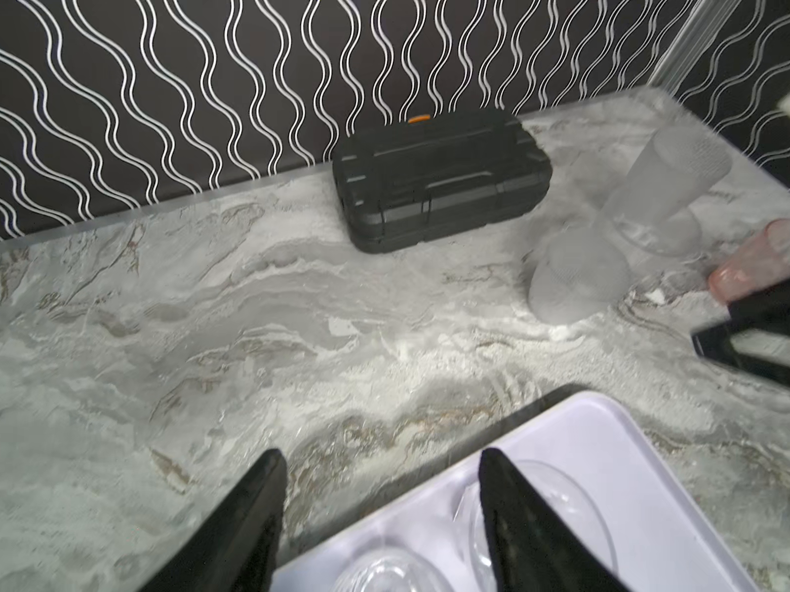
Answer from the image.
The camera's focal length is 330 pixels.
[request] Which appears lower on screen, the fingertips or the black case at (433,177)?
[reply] the fingertips
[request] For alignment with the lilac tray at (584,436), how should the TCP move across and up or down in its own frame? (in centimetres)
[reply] 18.0 right, 16.6 down
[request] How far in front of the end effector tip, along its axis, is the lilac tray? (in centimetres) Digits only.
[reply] 14.4
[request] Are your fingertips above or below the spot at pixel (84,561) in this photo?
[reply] above
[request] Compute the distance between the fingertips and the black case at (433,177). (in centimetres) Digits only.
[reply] 31.8
